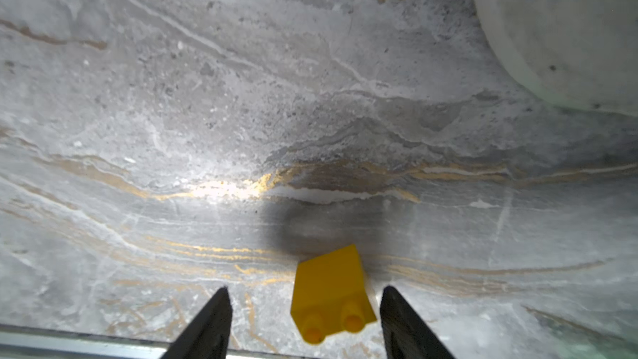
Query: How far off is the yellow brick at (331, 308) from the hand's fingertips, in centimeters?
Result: 0.9
